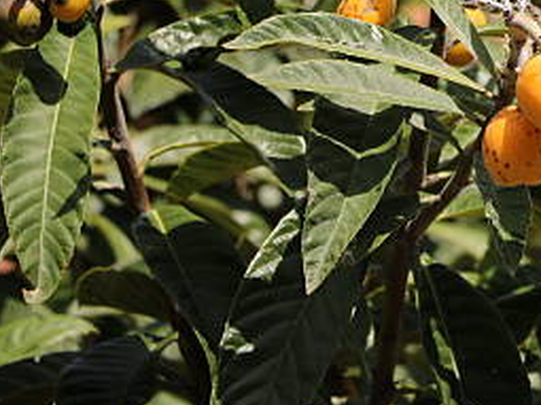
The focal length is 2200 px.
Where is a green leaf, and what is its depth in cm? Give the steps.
Location: (49, 153)
Endpoints: (32, 300), (64, 34)
Span in the image = √((64 - 32)² + (300 - 34)²) = 268 px
True span ≈ 12.9 cm
Depth = focal length × true span / span in the image = 2200 × 12.9 / 268 = 105.9 cm
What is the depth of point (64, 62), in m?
1.09
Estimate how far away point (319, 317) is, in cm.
105.1
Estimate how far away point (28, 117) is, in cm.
107.2
